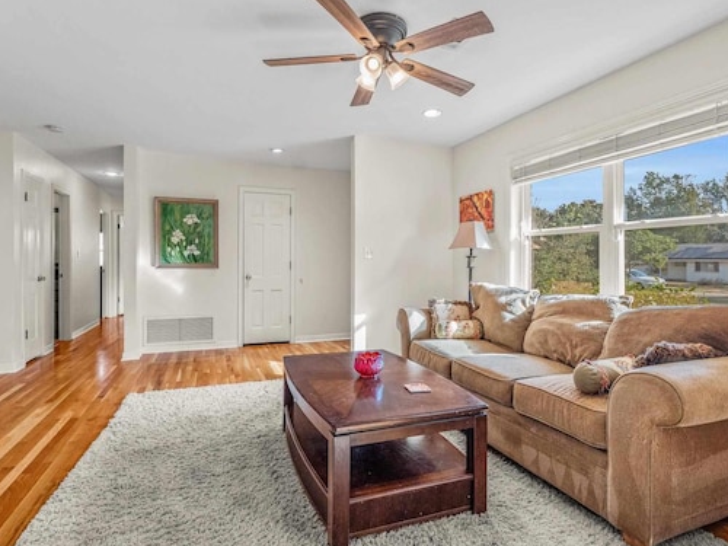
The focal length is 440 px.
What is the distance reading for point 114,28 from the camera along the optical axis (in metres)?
2.36

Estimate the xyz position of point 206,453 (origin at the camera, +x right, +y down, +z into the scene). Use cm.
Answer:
(-89, 102, 253)

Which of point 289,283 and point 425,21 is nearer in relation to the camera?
point 425,21

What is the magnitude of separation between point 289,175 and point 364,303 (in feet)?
7.94

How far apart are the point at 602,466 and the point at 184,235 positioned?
4951mm

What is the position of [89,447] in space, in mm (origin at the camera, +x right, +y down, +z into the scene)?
(-1587, 1011, 2636)

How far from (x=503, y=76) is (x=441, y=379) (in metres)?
2.07

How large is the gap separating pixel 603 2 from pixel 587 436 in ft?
6.60

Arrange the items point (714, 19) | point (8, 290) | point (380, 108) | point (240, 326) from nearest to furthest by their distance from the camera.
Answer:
1. point (714, 19)
2. point (380, 108)
3. point (8, 290)
4. point (240, 326)

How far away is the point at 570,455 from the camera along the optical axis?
6.15 feet

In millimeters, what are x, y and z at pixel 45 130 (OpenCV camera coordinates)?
(-2989, -1349, 4215)

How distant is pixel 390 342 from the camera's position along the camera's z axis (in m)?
4.43

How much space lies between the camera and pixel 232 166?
5.58 metres

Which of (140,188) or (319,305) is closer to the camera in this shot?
(140,188)

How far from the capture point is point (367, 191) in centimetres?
433

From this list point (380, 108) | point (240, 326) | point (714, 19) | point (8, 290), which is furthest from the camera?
point (240, 326)

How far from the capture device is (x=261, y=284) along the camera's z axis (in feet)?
18.9

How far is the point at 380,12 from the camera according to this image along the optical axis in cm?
211

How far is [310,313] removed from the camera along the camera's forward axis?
600 cm

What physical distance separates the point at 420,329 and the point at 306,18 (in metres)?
2.31

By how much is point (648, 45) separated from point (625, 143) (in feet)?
1.93

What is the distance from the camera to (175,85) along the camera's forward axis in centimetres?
312

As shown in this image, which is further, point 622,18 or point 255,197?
point 255,197
